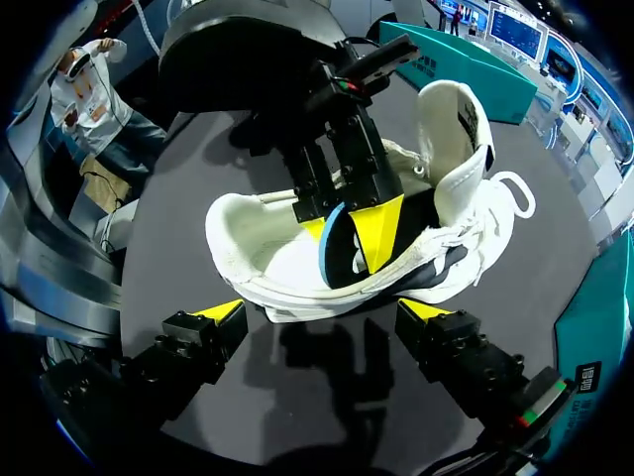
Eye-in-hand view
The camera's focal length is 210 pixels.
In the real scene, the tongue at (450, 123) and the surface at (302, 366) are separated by 215 millimetres, point to point.
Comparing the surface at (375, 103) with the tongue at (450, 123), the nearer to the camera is the tongue at (450, 123).
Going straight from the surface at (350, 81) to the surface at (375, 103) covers 324 millimetres.
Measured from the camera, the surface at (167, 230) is 243 millimetres away.
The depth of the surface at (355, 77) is 78 millimetres.
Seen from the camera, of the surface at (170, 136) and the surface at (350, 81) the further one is the surface at (170, 136).
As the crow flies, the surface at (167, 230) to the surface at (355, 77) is 296 millimetres.
